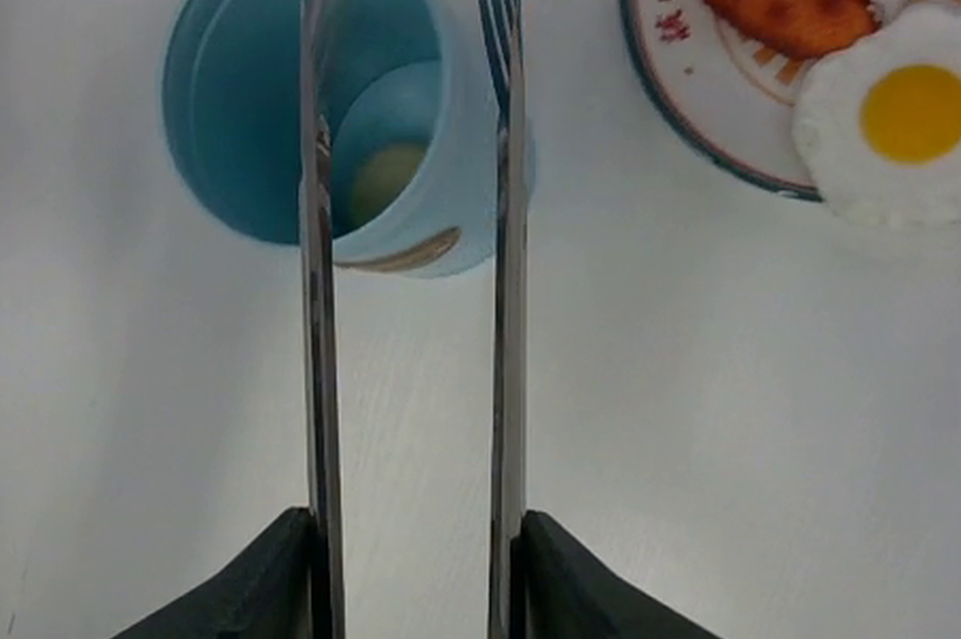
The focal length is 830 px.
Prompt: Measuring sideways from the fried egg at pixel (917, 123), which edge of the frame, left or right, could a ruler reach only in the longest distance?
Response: Left.

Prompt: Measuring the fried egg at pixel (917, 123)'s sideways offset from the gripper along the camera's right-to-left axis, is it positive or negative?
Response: Negative.

